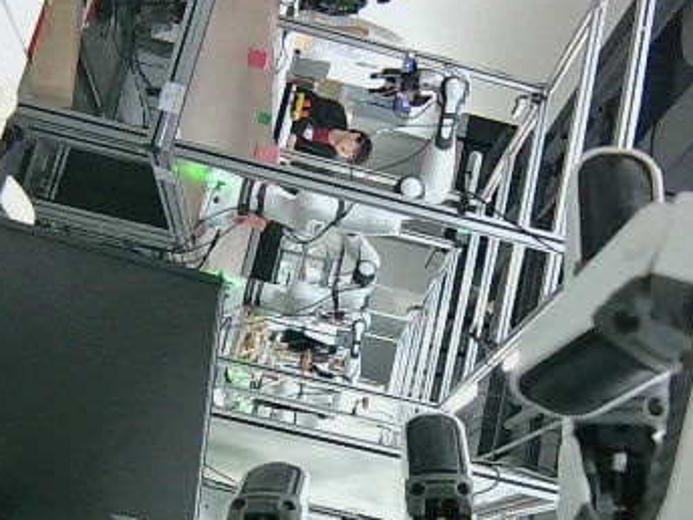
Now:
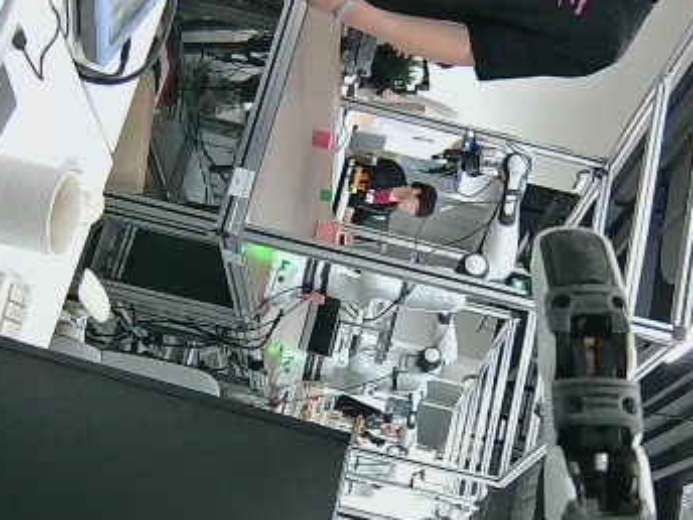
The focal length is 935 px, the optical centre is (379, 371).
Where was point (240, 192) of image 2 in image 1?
[171, 107]
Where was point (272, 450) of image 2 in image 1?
[151, 294]
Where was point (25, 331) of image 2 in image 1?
out of view
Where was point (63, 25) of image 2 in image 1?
out of view
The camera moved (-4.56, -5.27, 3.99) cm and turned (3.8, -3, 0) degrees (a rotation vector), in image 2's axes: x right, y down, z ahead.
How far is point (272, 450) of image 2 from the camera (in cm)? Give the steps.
Same point in image 1: (151, 294)
Lens distortion: small
With the camera's turn undone = (151, 294) rotated by (-3.8, 3, 0) degrees = (203, 357)
Disparity in y = 357 - 450 = -93 px
Pixels from centre = 357 - 371 = -14 px
Depth = (focal length * move down - pixels from centre * move ahead) / disparity = (935 * (-5.27) - (-14) * 3.99) / (-93) = (-4927.45 - (-55.86)) / (-93) = -4871.59 / (-93) = 52.4 cm
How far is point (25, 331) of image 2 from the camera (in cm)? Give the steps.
Same point in image 1: out of view, so can't triangulate
Depth ≈ 109.6 cm
